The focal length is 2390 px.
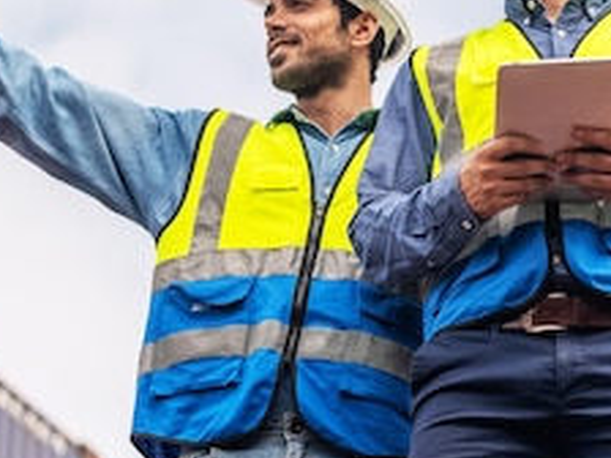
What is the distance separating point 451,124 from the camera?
190 inches

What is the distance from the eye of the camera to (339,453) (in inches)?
194

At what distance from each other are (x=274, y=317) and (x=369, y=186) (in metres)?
0.48

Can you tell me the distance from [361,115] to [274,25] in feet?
1.07

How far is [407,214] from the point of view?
456 cm

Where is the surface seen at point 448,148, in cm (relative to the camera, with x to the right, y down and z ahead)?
(29, -16, 482)

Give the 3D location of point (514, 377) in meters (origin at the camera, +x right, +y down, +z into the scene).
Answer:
(0.38, 0.27, 4.35)

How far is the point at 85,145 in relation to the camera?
5.46 m

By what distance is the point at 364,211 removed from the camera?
466 centimetres

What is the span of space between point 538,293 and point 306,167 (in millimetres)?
1070

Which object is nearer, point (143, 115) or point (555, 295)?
point (555, 295)

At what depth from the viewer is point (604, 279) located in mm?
4423

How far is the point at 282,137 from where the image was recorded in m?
5.49

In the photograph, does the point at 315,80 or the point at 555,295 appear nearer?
the point at 555,295

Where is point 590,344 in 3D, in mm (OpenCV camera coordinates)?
(523, 213, 4373)

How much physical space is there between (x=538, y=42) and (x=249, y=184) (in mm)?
817

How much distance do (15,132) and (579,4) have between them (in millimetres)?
1360

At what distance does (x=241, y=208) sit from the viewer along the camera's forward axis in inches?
210

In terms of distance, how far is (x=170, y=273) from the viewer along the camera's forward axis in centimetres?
526

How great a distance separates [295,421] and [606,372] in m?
0.88
